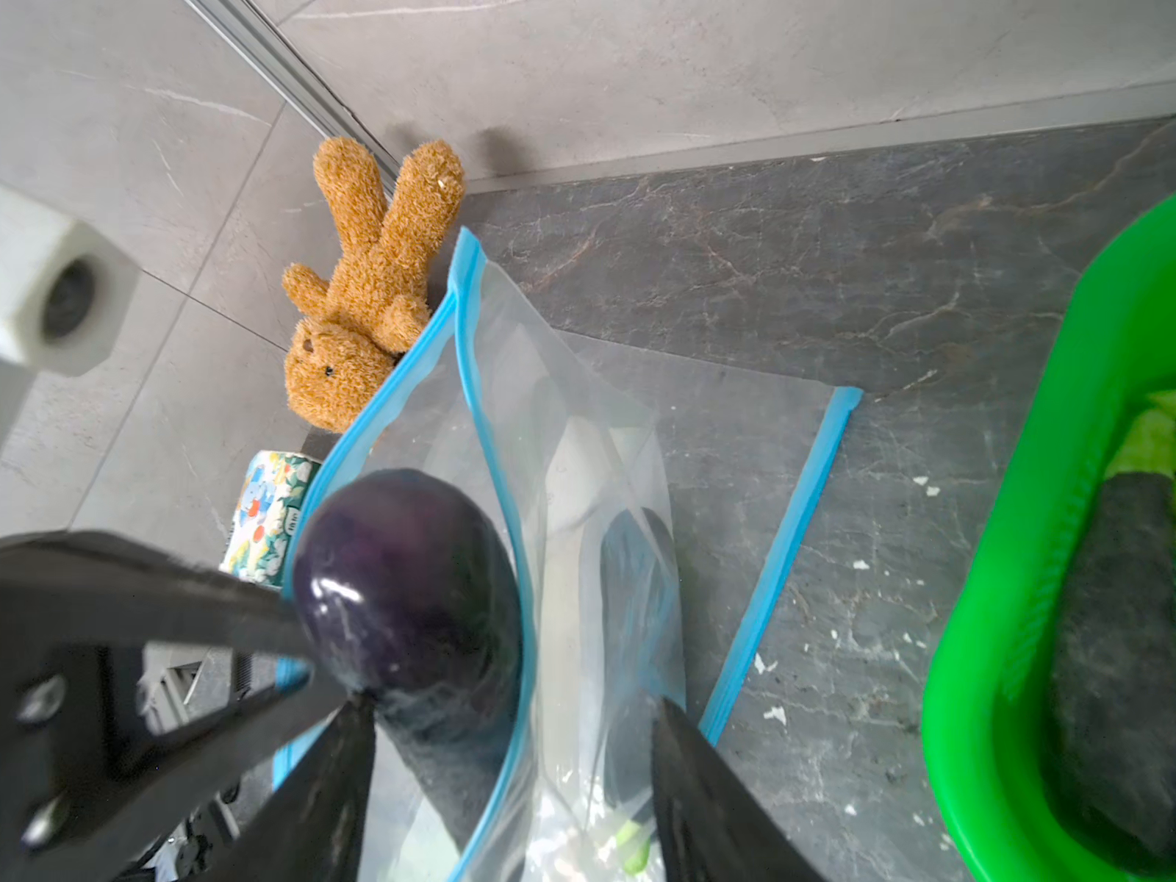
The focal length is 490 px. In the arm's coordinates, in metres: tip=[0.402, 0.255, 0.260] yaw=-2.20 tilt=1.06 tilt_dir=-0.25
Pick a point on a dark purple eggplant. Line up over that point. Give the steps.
Dark purple eggplant: at (410, 587)
Spot straight below the gripper: (761, 721)
Offset right in the picture ≈ -0.006 m
Offset up in the picture ≈ 0.019 m
Picture right, in the arm's axes = (cos(yaw), sin(yaw)) = (cos(-2.20), sin(-2.20)) = (-0.589, -0.808)
Picture up, in the arm's axes = (-sin(yaw), cos(yaw)) = (0.808, -0.589)
Move = offset right × picture right + offset up × picture up = -0.006 × (-0.589, -0.808) + 0.019 × (0.808, -0.589) = (0.019, -0.006) m
Target = tip + move = (0.402, 0.255) + (0.019, -0.006) = (0.421, 0.249) m
Distance to move = √(0.019² + (-0.006)²) = 0.01992 m
Lined up to begin with (within 0.02 m)? 0.01992 < 0.02, so yes
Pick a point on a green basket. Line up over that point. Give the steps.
Green basket: at (1059, 458)
Spot straight below the gripper: (761, 721)
Offset right in the picture ≈ 0.131 m
Offset up in the picture ≈ 0.077 m
Picture right, in the arm's axes = (cos(yaw), sin(yaw)) = (cos(-2.20), sin(-2.20)) = (-0.589, -0.808)
Picture up, in the arm's axes = (-sin(yaw), cos(yaw)) = (0.808, -0.589)
Move = offset right × picture right + offset up × picture up = 0.131 × (-0.589, -0.808) + 0.077 × (0.808, -0.589) = (-0.015, -0.151) m
Target = tip + move = (0.402, 0.255) + (-0.015, -0.151) = (0.387, 0.104) m
Distance to move = √((-0.015)² + (-0.151)²) = 0.152 m
Lined up to begin with (within 0.02 m)? 0.152 ≥ 0.02, so no
